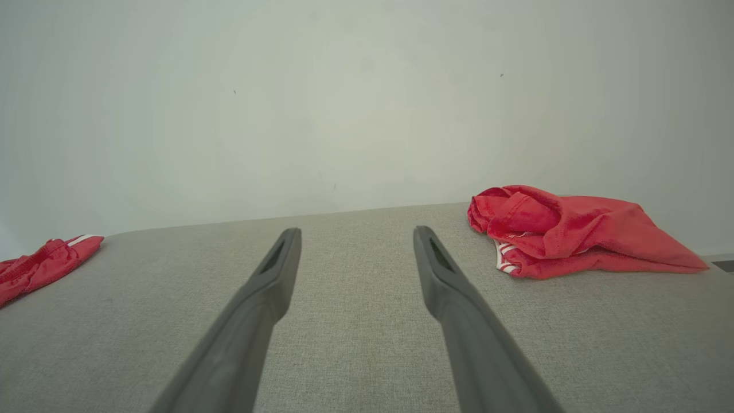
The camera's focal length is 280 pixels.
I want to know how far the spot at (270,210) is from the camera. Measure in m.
Estimated at 0.730 metres.

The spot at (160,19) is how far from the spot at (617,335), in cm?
Roughly 89.7 centimetres in a straight line.

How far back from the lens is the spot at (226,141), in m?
I'd say 0.670 metres.

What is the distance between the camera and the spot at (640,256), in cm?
I'd say 28.5 centimetres.

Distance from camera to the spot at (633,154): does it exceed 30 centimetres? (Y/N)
Y

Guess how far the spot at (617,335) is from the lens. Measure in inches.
I'd say 8.8 inches.

